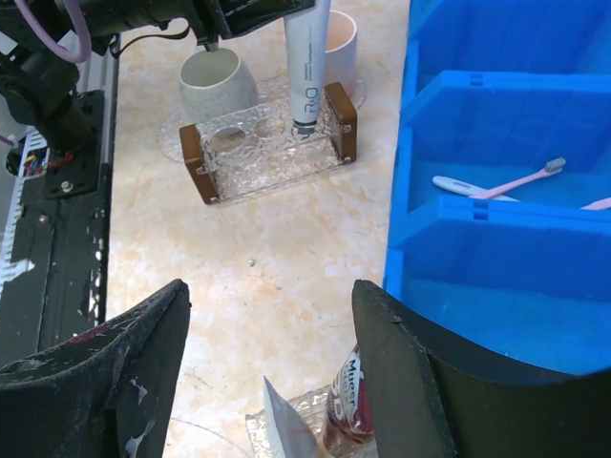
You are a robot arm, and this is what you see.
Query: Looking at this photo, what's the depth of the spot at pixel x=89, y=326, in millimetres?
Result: 420 millimetres
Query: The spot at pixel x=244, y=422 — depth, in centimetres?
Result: 36.2 centimetres
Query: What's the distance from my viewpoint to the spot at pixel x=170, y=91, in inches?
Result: 24.1 inches
